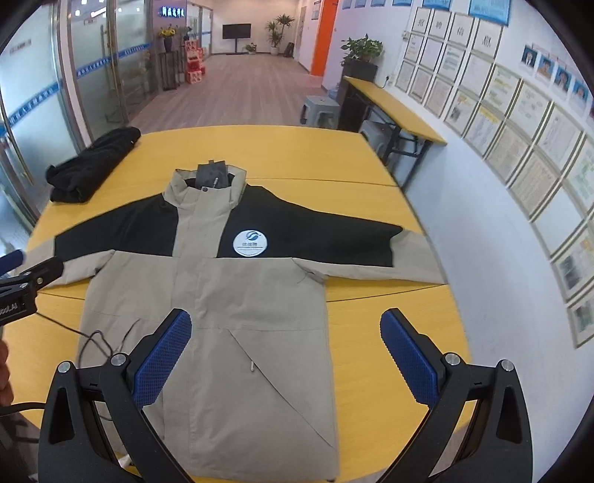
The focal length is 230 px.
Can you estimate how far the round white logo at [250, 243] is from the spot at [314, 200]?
254 mm
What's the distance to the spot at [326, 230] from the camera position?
585 mm
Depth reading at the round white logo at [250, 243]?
543 mm
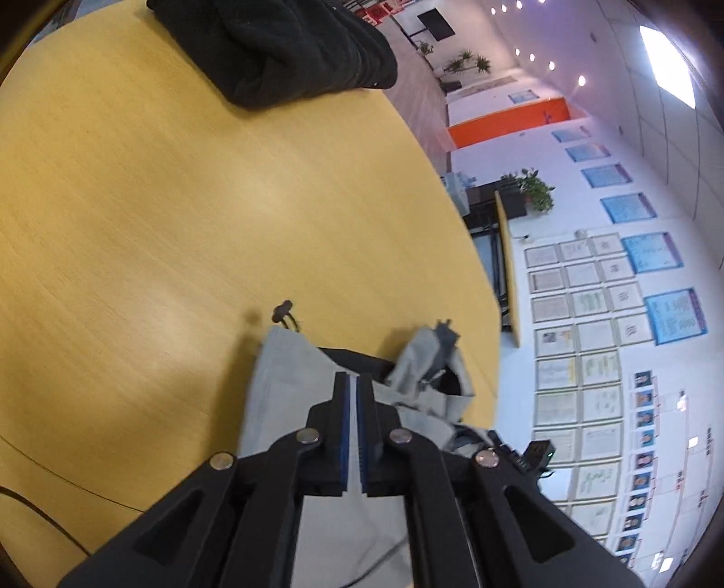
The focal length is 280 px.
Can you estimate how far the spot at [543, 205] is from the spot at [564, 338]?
1527 mm
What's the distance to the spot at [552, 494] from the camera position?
1080 mm
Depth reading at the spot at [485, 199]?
2500 mm
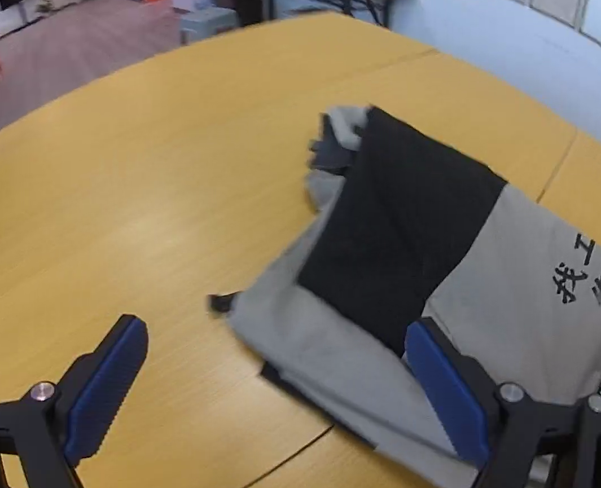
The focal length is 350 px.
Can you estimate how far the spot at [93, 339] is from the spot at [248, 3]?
2910 mm
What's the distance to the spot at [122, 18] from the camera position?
3442 mm
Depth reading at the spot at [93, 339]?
225 mm
